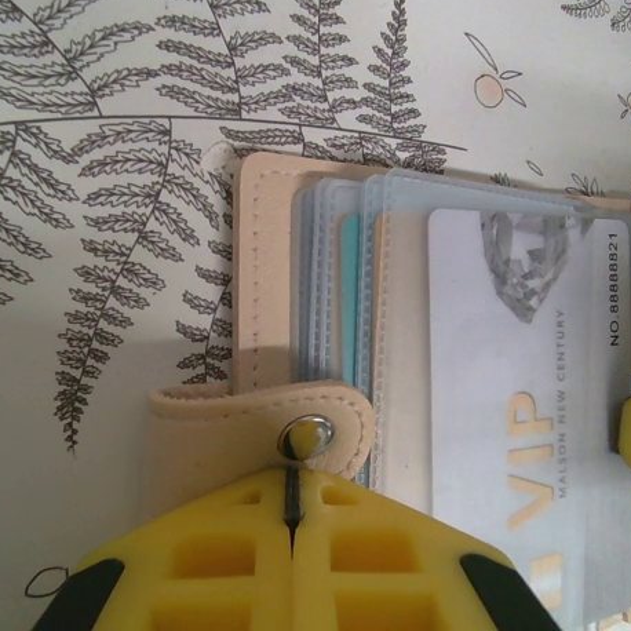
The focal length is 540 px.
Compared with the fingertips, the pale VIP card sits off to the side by 5 centimetres to the right.
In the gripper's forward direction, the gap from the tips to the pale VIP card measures 3 centimetres.
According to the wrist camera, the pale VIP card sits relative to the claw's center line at 3 centimetres up.
